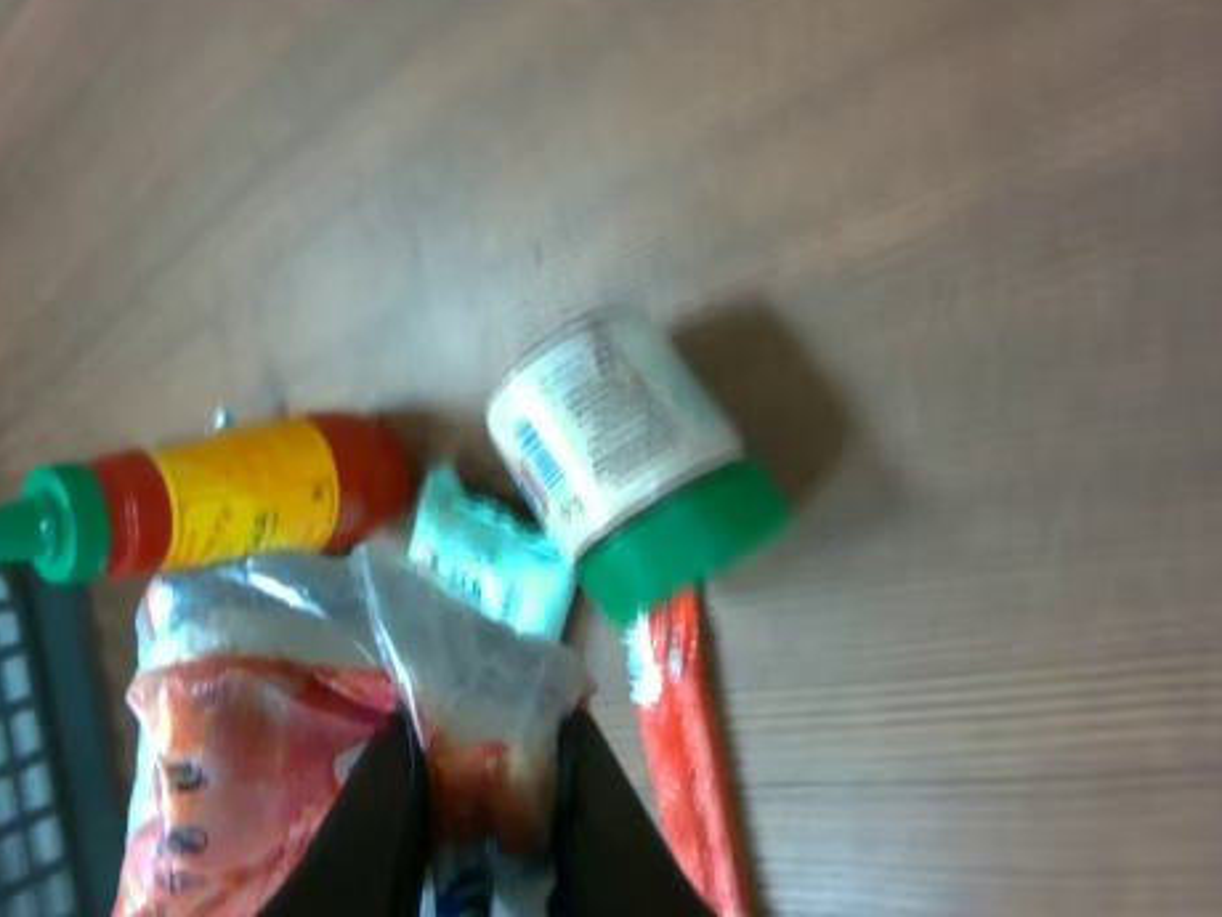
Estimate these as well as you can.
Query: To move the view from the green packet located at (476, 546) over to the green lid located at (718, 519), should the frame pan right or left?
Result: right
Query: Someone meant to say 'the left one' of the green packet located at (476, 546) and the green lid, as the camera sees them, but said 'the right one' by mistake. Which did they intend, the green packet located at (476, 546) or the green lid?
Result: the green packet
